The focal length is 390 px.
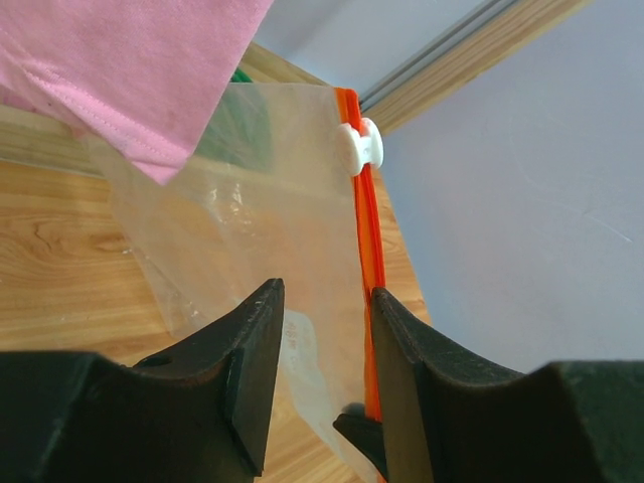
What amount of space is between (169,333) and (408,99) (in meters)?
0.614

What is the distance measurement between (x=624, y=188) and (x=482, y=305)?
28.9cm

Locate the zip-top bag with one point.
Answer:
[272,191]

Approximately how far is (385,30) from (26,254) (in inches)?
25.96

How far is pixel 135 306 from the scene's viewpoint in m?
0.347

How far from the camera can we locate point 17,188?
0.313 m

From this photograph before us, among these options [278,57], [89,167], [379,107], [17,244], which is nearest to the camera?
[17,244]

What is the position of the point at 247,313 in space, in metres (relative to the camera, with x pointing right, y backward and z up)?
(-0.023, -0.110, -0.019)

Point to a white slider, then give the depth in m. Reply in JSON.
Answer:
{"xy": [359, 148], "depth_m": 0.107}

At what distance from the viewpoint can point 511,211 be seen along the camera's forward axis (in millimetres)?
693

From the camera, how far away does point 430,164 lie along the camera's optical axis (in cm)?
79.4

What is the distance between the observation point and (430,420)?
61 mm

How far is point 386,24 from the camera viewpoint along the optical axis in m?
0.693

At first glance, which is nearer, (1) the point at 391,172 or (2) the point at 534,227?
(2) the point at 534,227

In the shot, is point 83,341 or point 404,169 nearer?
point 83,341

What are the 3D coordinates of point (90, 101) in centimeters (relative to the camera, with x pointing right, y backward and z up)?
(-10.6, -17.3, 6.4)

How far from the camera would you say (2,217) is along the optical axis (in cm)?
29.8

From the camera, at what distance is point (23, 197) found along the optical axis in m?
0.314

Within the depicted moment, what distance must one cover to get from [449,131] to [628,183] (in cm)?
31.2
